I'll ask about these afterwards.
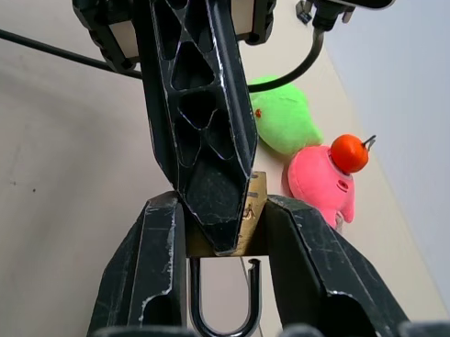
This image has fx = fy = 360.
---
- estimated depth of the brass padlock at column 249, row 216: 10.3 centimetres
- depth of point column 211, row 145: 9.7 centimetres
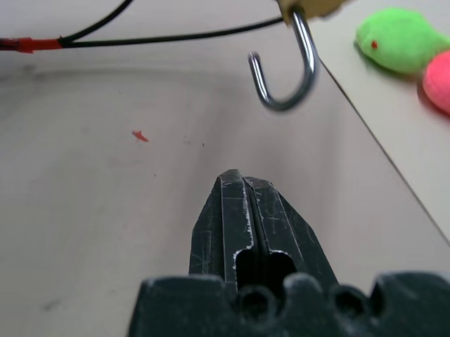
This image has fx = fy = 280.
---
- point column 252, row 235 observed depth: 6.4 centimetres
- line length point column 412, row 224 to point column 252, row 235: 20.8 centimetres
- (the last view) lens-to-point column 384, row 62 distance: 32.6 centimetres
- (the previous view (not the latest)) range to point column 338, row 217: 41.8 centimetres
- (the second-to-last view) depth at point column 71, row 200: 22.4 centimetres
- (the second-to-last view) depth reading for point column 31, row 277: 18.7 centimetres
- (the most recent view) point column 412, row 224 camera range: 21.4 centimetres
